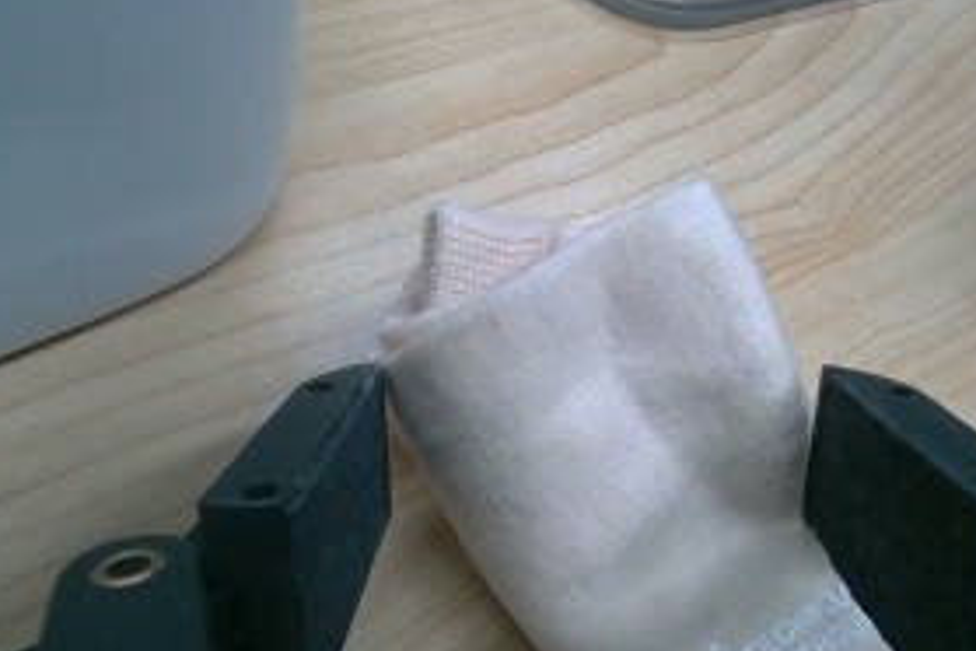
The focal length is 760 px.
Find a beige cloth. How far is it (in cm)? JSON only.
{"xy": [592, 369], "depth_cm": 8.9}
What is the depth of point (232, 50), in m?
0.09
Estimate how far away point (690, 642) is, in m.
0.09
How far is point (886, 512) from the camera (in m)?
0.08
